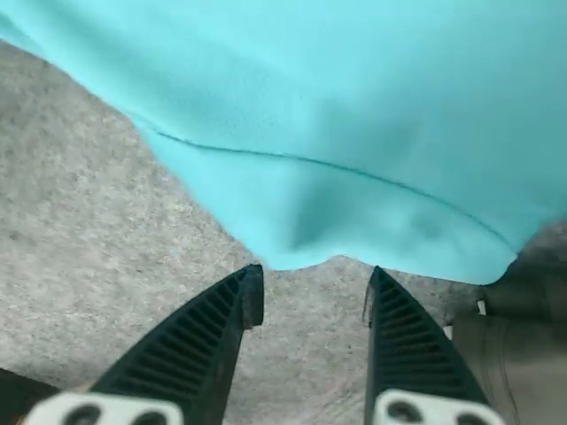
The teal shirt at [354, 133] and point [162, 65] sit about 0.07 m from each other.
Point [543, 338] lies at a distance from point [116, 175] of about 0.17 m.
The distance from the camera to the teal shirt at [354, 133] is 0.14 m.
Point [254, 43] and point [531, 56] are 0.09 m apart.
